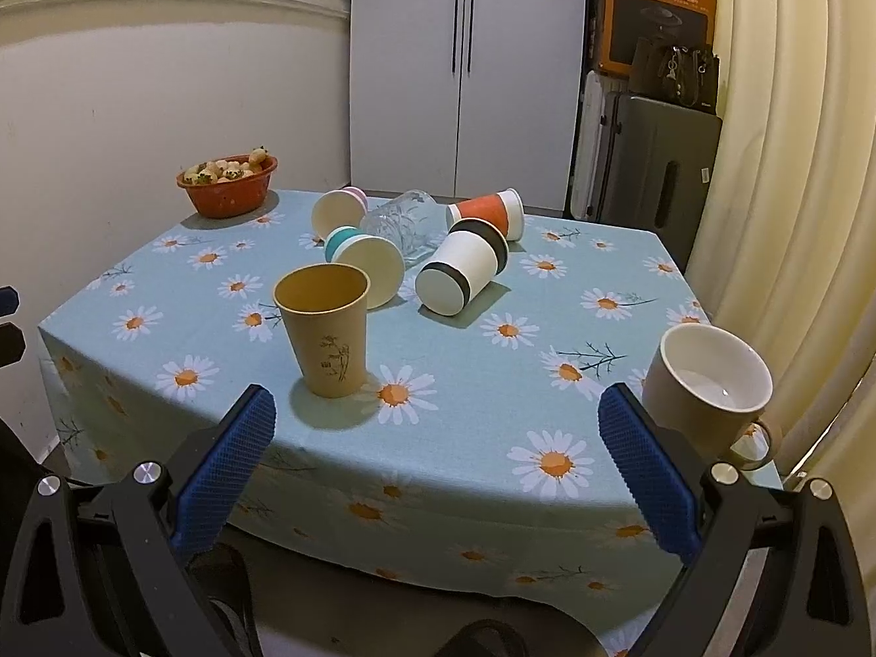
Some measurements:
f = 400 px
Operator: To pan the camera from the beige mug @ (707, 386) toward the paper cup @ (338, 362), which way should it turn, right or left? Format: JSON
Robot: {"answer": "left"}
Operator: On a mirror-reversed display of this view, which side of the paper cup would the beige mug show up on, right or left? Format: JSON
Robot: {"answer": "left"}
